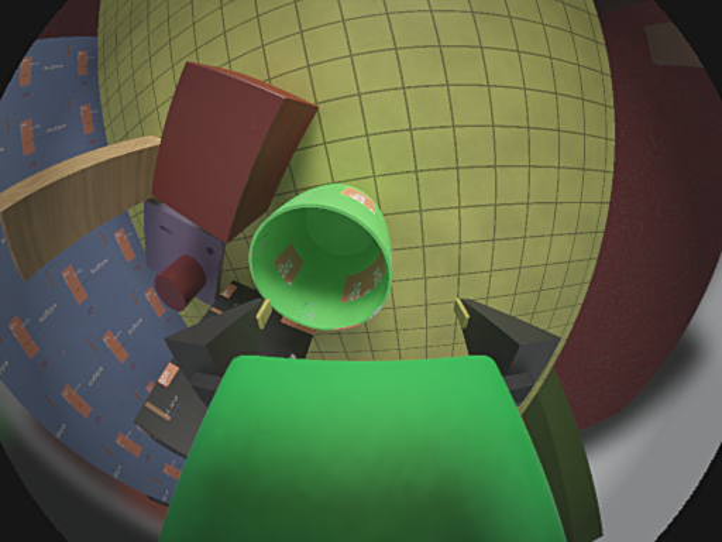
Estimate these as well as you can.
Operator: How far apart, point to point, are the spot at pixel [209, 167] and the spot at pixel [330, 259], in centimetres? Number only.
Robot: 13
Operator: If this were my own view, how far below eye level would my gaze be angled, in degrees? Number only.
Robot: 57
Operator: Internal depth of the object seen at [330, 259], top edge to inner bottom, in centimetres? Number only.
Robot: 8
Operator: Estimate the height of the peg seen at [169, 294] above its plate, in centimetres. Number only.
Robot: 4
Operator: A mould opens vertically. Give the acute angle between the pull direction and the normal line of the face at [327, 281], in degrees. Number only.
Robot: 83
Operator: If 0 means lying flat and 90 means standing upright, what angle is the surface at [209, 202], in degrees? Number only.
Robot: 0
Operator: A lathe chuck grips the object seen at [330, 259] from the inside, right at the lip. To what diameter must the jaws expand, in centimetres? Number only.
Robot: 8
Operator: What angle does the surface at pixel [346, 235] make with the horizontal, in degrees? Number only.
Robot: 0
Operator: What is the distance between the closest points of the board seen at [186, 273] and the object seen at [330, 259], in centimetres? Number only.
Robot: 9
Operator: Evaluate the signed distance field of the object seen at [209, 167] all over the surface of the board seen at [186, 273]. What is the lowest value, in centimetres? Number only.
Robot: 5
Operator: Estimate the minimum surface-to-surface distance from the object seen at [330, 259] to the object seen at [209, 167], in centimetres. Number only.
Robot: 2
